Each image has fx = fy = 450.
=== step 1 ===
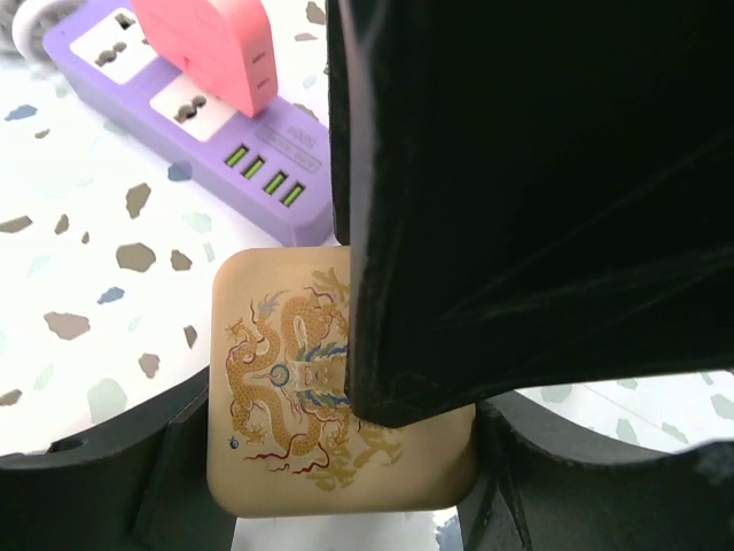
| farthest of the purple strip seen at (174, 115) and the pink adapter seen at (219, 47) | purple strip |
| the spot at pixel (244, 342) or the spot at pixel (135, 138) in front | spot at pixel (244, 342) |
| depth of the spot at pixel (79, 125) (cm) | 23 |
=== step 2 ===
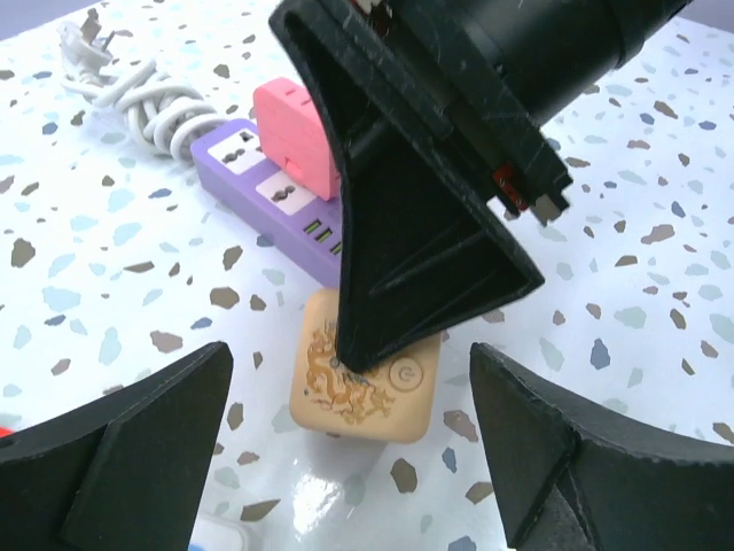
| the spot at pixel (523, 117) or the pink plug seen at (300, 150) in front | spot at pixel (523, 117) |
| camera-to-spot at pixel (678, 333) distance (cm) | 27 |
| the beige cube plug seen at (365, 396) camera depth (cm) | 17 |
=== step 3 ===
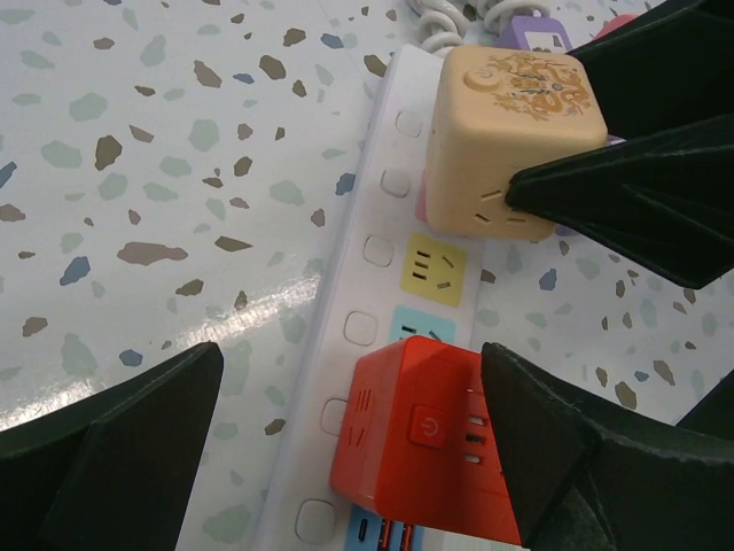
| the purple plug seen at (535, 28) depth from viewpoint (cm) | 32 |
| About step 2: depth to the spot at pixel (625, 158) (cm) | 36 |
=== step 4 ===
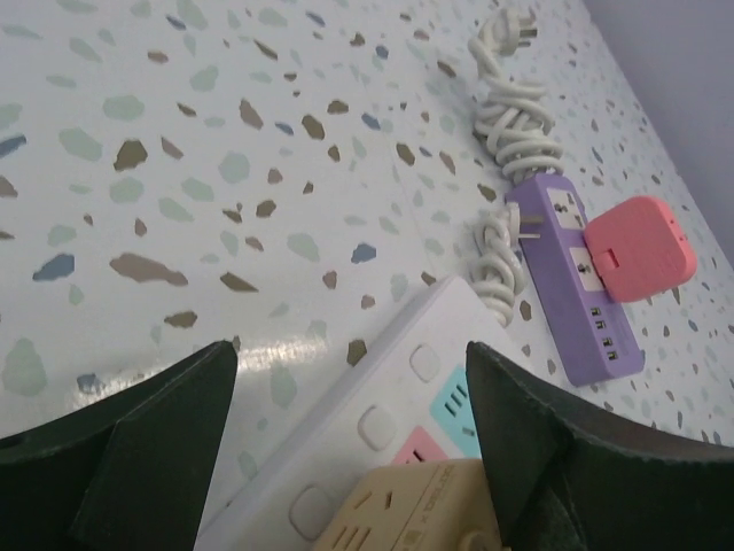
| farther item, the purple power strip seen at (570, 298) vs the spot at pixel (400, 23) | spot at pixel (400, 23) |
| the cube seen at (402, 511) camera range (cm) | 13 |
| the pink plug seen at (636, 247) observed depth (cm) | 30 |
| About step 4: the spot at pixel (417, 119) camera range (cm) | 34 |
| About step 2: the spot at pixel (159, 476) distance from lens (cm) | 10 |
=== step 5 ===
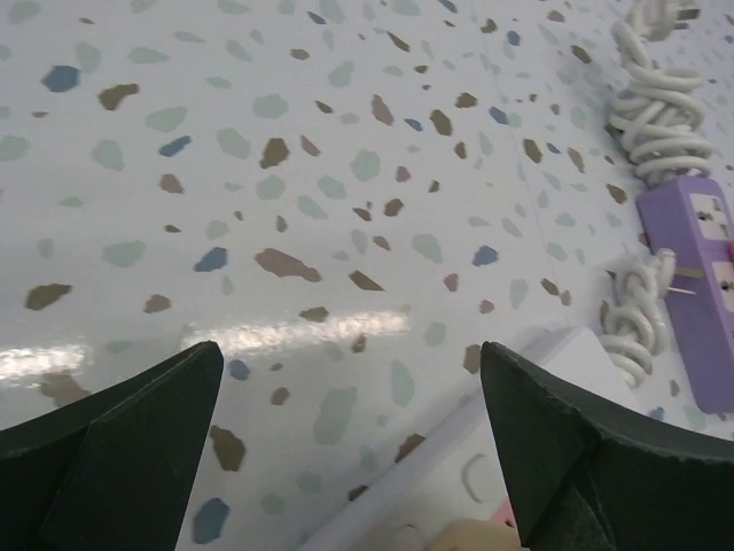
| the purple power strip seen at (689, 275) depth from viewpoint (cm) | 28 |
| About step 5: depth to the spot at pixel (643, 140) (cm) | 33 |
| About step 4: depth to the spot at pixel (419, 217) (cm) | 30 |
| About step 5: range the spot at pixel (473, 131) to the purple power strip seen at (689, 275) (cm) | 17 |
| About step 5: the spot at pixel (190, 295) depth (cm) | 19 |
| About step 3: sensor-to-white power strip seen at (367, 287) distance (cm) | 22 |
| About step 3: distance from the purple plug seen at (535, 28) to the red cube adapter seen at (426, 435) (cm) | 30 |
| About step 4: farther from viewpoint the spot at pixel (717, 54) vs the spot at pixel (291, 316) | spot at pixel (717, 54) |
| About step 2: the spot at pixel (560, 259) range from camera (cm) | 30 |
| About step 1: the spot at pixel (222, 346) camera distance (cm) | 9 |
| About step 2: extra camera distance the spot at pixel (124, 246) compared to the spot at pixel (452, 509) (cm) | 8 |
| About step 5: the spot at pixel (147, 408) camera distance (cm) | 10 |
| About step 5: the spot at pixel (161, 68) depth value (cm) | 21 |
